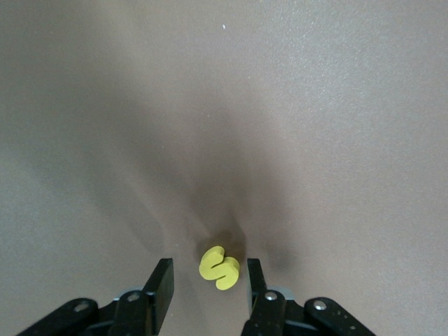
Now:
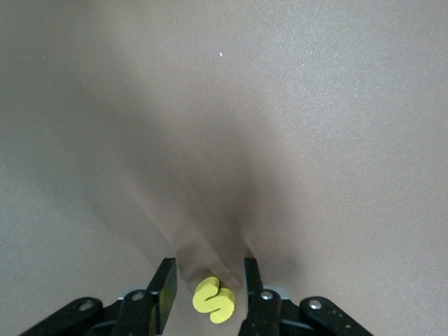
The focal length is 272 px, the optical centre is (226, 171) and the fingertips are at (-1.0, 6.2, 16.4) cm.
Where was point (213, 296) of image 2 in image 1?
[219, 263]
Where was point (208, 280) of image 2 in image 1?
[214, 249]
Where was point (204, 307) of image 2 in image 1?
[210, 274]
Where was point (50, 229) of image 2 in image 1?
[49, 214]
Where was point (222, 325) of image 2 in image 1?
[228, 291]
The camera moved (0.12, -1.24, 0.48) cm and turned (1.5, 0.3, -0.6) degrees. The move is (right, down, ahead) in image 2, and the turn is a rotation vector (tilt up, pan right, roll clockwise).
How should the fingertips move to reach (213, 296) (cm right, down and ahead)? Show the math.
Match in image 1: (219, 263)
Lens distortion: small
Without the rotation = (219, 263) rotated by (-1.5, -0.3, 0.6) degrees = (216, 271)
Shift in y = 271 - 296 = -25 px
Pixels from centre = 271 - 171 = 100 px
Depth = (focal length · move down - pixels from centre · move ahead) / shift = (272 · (-1.24) - 100 · 0.48) / (-25) = (-337.28 - 48) / (-25) = -385.28 / (-25) = 15.4 cm
Right of the camera = (x - centre x) · depth / focal length = (213 - 226) · 15.4 / 272 = -0.7 cm
Down from the camera = (y - centre y) · depth / focal length = (296 - 171) · 15.4 / 272 = 7.1 cm
Offset = (right, down, depth) - fingertips = (-0.7, 7.1, 15.4) - (-1.0, 6.2, 16.4) = (0.3, 0.9, -1.0) cm
Would the fingertips close on that exact spot? yes
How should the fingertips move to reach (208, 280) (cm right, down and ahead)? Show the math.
Match in image 1: (214, 249)
Lens distortion: small
Without the rotation = (214, 249) rotated by (-1.5, -0.3, 0.6) degrees = (212, 257)
Shift in y = 257 - 280 = -23 px
Pixels from centre = 257 - 171 = 86 px
Depth = (focal length · move down - pixels from centre · move ahead) / shift = (272 · (-1.24) - 86 · 0.48) / (-23) = (-337.28 - 41.28) / (-23) = -378.56 / (-23) = 16.5 cm
Right of the camera = (x - centre x) · depth / focal length = (208 - 226) · 16.5 / 272 = -1.1 cm
Down from the camera = (y - centre y) · depth / focal length = (280 - 171) · 16.5 / 272 = 6.6 cm
Offset = (right, down, depth) - fingertips = (-1.1, 6.6, 16.5) - (-1.0, 6.2, 16.4) = (-0.1, 0.4, 0.1) cm
Would the fingertips close on that exact spot? yes
